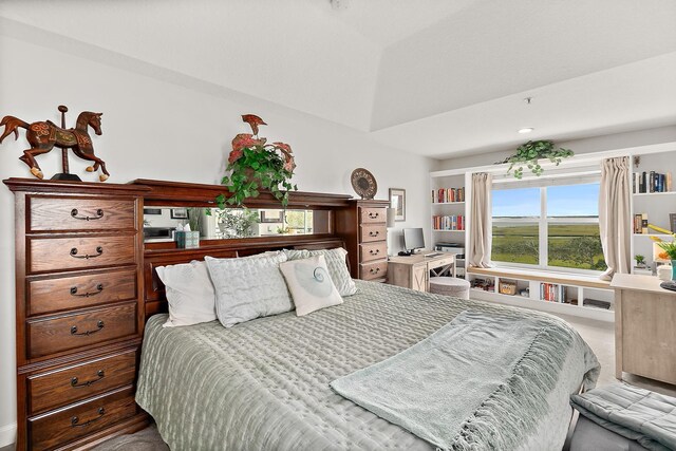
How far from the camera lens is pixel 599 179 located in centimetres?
399

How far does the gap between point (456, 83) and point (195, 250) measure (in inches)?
102

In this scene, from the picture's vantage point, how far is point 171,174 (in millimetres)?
2316

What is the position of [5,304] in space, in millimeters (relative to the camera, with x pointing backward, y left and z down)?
(-1755, 1912, 456)

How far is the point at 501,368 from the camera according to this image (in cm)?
123

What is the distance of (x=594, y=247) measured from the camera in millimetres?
4145

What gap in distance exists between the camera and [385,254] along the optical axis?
357cm

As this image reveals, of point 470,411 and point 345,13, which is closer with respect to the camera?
point 470,411

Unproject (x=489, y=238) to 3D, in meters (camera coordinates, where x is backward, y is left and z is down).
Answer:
(-4.86, -2.41, 0.20)

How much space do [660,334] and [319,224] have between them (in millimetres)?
2933

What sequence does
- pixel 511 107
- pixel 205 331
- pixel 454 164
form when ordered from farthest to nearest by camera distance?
pixel 454 164, pixel 511 107, pixel 205 331

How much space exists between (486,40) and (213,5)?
1987mm

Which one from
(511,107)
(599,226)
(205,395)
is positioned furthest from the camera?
(599,226)

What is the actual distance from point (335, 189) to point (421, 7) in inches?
73.4

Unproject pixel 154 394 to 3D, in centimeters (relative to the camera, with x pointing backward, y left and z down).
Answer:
(-163, 98, 90)

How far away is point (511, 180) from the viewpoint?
4.71 meters

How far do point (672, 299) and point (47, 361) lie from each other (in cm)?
401

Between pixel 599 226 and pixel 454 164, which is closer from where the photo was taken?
pixel 599 226

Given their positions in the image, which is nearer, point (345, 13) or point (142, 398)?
point (142, 398)

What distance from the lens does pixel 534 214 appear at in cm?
458

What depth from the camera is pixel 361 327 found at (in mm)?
1739

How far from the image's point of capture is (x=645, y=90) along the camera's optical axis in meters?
2.48

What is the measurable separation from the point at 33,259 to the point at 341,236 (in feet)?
7.91
